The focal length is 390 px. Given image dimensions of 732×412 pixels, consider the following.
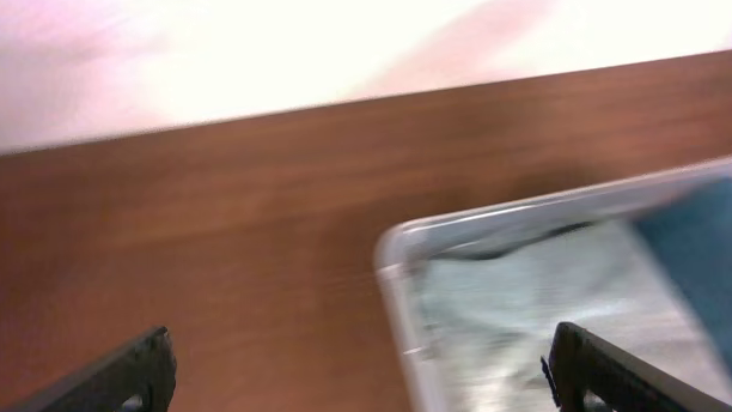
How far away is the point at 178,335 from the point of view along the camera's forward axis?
1.241 ft

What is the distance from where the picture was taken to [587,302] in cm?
28.4

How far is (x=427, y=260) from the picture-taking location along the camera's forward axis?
310 mm

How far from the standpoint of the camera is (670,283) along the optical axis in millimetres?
295

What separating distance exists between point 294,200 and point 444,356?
245mm

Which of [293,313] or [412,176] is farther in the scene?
[412,176]

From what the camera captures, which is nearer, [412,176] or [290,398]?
[290,398]

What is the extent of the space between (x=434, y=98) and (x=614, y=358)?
0.485 metres

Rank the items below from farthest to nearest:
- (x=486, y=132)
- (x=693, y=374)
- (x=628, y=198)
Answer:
(x=486, y=132) > (x=628, y=198) > (x=693, y=374)

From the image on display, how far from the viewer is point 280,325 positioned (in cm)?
38.6

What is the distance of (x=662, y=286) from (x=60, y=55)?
56.9 cm

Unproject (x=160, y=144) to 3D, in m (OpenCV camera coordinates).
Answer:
(-0.255, -0.076, 0.480)

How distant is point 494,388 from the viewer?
0.901ft

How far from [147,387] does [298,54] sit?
41.4 centimetres

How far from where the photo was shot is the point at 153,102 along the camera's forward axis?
1.481ft

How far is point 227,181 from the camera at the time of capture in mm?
458

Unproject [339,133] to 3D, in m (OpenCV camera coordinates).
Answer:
(-0.034, -0.092, 0.494)

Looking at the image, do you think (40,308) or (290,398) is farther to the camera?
(40,308)

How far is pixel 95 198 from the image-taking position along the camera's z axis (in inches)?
17.49

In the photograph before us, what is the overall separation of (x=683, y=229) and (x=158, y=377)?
0.389 metres

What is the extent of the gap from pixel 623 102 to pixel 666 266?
31.3 centimetres

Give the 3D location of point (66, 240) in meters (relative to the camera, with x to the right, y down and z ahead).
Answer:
(-0.328, 0.037, 0.421)

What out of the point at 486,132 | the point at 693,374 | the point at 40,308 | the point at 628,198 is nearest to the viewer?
the point at 693,374
